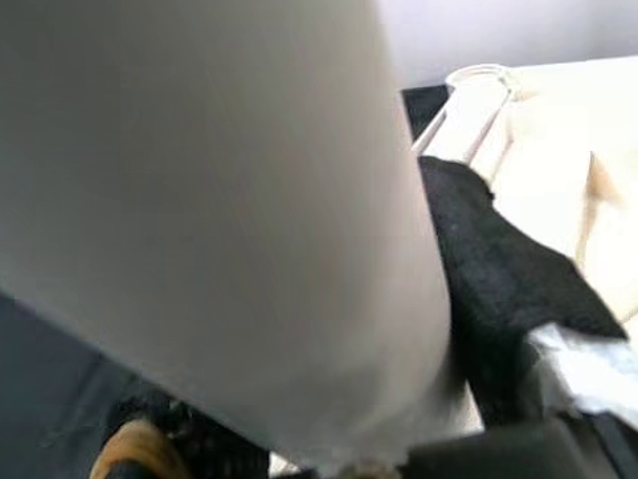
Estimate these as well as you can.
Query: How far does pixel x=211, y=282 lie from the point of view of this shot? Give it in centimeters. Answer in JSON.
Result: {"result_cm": 6}
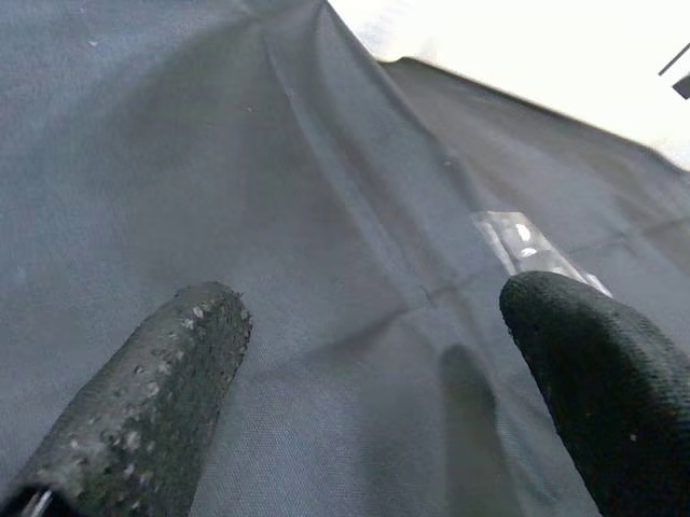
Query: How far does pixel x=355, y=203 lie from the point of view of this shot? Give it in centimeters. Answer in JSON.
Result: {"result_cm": 15}
